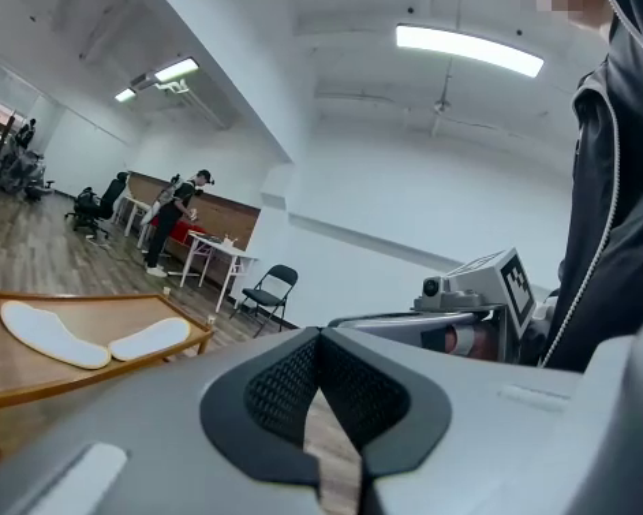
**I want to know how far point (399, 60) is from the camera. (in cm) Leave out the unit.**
157.3

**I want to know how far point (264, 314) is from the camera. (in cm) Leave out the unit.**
272.5

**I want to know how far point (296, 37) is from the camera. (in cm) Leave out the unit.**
149.7

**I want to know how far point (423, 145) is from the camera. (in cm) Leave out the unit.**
230.6

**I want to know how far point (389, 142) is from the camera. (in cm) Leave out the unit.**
242.2

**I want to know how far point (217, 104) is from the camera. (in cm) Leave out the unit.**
294.5

